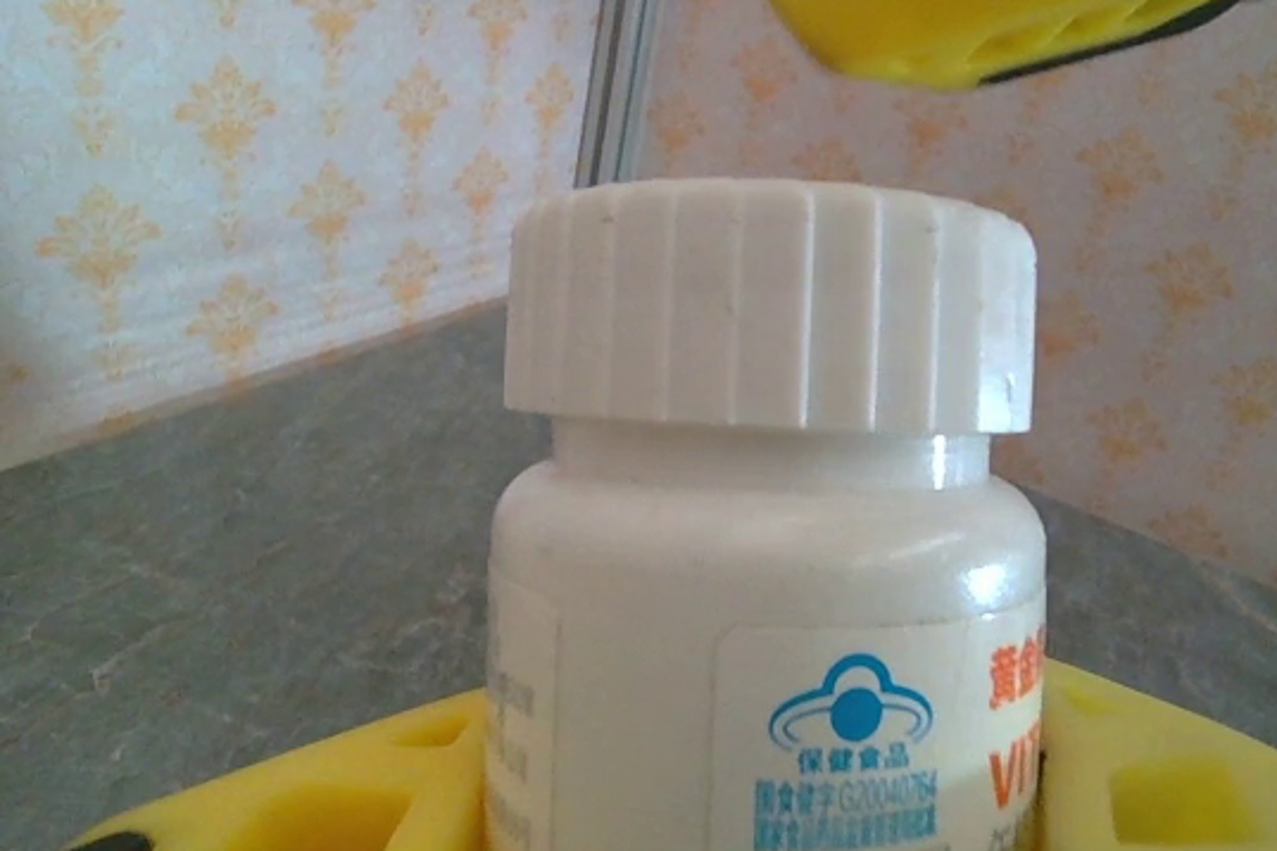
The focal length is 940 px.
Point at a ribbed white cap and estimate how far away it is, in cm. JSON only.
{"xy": [726, 303], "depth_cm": 5.6}
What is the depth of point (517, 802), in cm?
6.2
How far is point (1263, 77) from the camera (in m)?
0.605
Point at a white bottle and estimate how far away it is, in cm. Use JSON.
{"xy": [769, 581], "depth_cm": 5.4}
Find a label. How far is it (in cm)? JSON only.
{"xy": [873, 749], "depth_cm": 5.5}
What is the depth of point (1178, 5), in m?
0.123
